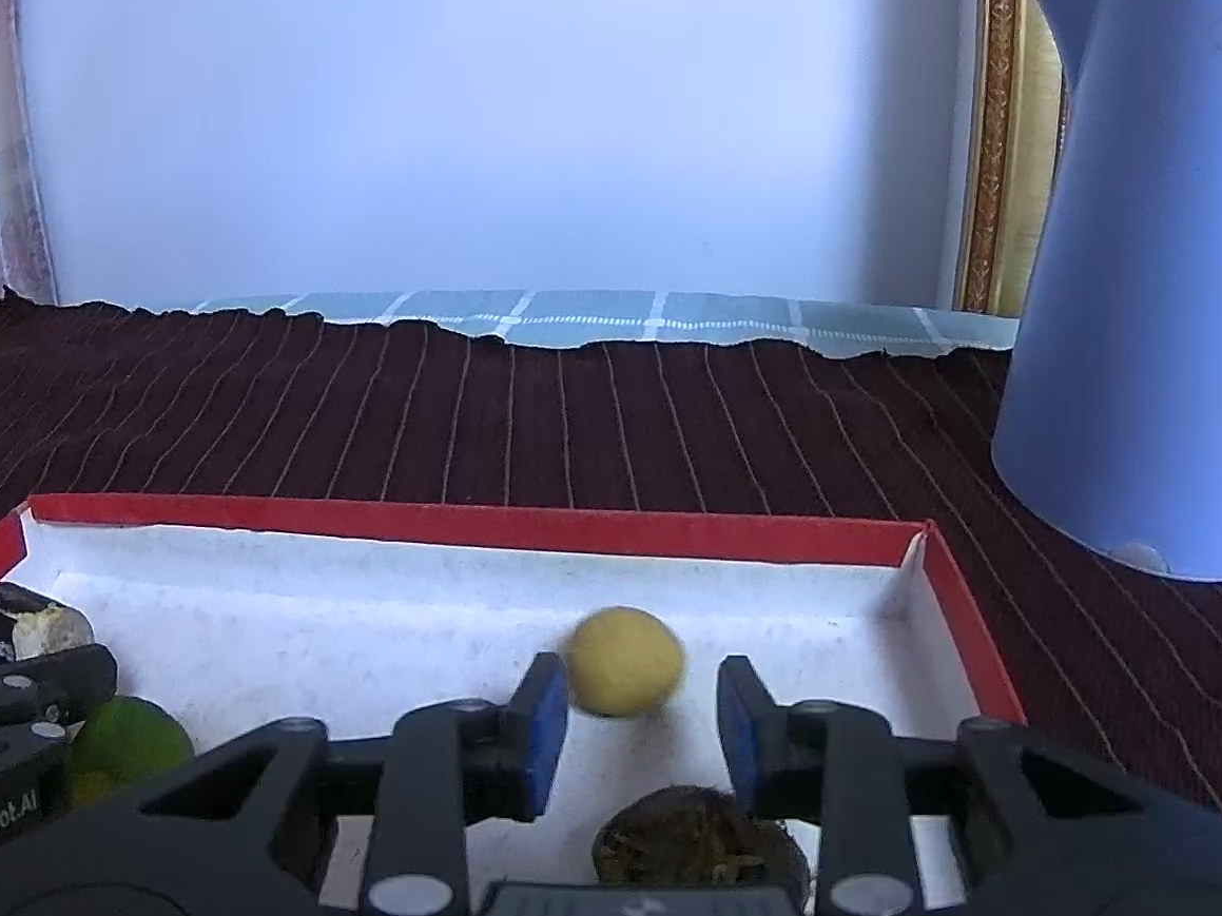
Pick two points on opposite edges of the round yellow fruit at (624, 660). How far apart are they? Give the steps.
Real size ≈ 2.8 cm
Opposite edges: (624, 607), (624, 717)
Size in pixels = 717 - 607 = 110 px
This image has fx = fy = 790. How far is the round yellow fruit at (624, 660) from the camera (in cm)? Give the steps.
Depth = focal length * real size / size in pixels = 790 * 2.8 / 110 = 20.1 cm
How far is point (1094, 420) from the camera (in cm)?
26.4
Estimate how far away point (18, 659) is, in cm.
13.9
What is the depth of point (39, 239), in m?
0.89
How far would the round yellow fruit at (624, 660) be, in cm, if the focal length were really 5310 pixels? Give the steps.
Depth = focal length * real size / size in pixels = 5310 * 2.8 / 110 = 135.2 cm
